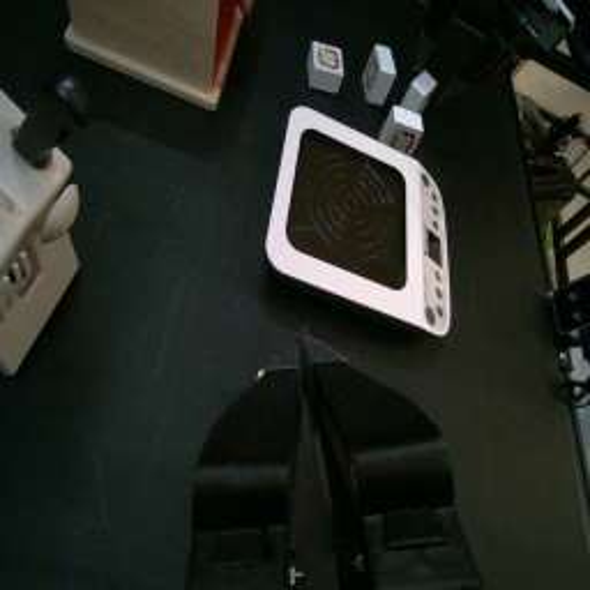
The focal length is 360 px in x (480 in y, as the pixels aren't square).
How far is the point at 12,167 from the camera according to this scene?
0.580 feet

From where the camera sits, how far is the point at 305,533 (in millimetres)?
256
